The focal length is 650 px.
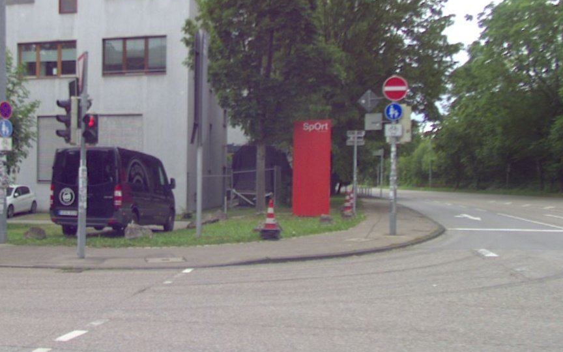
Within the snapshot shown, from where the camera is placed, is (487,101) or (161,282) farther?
(487,101)

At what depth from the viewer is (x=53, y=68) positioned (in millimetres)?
36818

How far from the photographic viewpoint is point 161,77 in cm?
3197

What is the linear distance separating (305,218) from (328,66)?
5.27m

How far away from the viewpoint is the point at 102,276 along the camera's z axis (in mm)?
11486

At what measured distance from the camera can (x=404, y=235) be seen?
17959mm

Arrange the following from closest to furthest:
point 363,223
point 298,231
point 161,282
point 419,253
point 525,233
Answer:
point 161,282, point 419,253, point 298,231, point 525,233, point 363,223

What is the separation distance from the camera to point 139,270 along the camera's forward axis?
12.0 m

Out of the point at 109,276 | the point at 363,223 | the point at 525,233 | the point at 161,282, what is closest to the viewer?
the point at 161,282

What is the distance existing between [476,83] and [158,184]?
49.0 meters

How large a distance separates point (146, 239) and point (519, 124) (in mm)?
55755

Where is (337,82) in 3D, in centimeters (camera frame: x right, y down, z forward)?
(178, -310, 2339)

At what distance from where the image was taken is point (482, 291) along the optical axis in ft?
31.8

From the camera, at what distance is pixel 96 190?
15.4 meters

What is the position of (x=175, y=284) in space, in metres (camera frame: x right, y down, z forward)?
(-1.70, 1.69, 10.33)

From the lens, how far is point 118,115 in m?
32.1

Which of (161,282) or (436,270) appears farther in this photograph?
(436,270)

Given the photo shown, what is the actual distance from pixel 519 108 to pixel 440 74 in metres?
35.0

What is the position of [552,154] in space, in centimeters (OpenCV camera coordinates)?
(2290, -173, 6347)

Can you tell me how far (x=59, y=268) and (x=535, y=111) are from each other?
5811 centimetres

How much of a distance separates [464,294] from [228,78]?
48.7 ft

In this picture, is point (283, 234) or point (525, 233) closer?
point (283, 234)

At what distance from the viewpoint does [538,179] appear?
2956 inches
